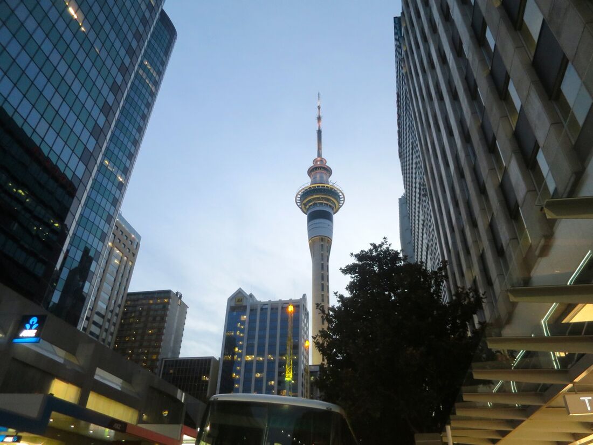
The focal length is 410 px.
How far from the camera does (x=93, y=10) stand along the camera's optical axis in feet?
171

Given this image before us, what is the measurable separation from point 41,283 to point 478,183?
47261mm

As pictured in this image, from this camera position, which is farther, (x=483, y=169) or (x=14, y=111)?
(x=14, y=111)

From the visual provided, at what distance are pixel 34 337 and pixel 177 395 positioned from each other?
21.5m

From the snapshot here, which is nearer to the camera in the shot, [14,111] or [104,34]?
[14,111]

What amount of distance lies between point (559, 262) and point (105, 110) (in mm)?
56011

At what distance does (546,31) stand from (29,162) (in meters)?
47.2

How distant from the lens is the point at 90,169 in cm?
5338

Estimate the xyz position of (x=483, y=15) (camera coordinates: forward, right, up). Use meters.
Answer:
(18.50, 8.36, 9.21)

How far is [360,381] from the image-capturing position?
17688 millimetres

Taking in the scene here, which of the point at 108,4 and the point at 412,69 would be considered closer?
the point at 412,69

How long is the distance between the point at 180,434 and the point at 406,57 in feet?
150

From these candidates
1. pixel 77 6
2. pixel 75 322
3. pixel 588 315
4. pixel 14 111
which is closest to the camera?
pixel 588 315

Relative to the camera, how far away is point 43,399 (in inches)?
758

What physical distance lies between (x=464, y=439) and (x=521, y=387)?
36.5 ft

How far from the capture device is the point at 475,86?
74.5 ft

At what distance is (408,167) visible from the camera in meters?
73.4

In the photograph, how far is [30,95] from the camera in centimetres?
4191

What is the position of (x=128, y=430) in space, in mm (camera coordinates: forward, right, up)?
(25844, -10463, -12932)

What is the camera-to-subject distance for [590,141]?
36.6ft

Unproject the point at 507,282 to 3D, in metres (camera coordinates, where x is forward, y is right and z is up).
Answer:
(16.22, 8.23, -2.34)

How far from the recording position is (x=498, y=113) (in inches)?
711

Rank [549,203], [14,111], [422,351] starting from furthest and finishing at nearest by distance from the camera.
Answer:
[14,111] > [422,351] > [549,203]
